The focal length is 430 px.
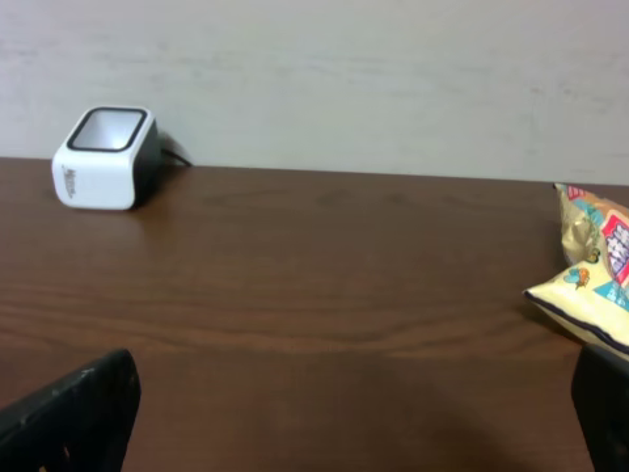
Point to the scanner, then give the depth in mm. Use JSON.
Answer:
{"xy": [104, 156], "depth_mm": 482}

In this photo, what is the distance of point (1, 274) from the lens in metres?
0.403

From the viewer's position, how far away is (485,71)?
534mm

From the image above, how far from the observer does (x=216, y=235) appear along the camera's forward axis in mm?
463

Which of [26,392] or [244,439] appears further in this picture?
[26,392]

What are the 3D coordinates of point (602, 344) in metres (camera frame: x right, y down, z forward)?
(0.216, 0.081, 0.300)

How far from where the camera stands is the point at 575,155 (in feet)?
1.897

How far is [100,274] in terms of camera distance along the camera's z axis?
403mm

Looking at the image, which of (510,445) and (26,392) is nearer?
(510,445)

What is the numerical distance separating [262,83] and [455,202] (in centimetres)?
29.6

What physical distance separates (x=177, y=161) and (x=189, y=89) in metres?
0.107

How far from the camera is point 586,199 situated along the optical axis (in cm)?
37.3

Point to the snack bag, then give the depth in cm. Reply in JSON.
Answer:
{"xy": [616, 289], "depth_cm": 29.8}

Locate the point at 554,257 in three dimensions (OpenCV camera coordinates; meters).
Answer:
(0.255, 0.023, 0.430)

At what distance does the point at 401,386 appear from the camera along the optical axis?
0.294 m

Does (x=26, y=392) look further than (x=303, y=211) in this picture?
No

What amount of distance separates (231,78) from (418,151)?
0.891 feet

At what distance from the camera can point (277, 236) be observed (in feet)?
1.516

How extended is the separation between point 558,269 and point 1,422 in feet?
1.487
